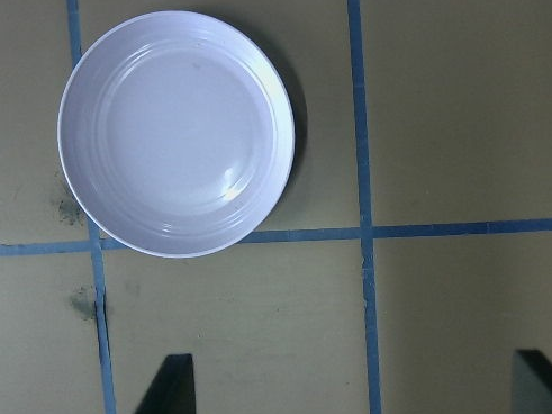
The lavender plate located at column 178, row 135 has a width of 19.7 cm.
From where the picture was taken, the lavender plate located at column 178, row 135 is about 44.1 cm away.
